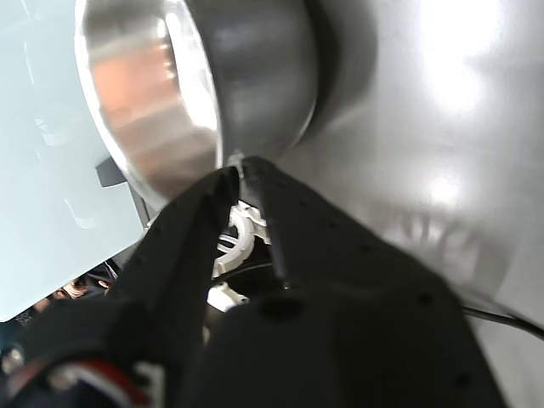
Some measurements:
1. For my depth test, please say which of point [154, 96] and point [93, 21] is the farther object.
Point [154, 96]
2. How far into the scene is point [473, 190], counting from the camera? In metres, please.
Approx. 0.19 m
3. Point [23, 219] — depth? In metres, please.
Approx. 0.48 m
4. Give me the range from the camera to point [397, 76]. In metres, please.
Approx. 0.19 m
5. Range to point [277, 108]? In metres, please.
Approx. 0.20 m
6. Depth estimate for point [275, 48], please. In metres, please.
Approx. 0.18 m
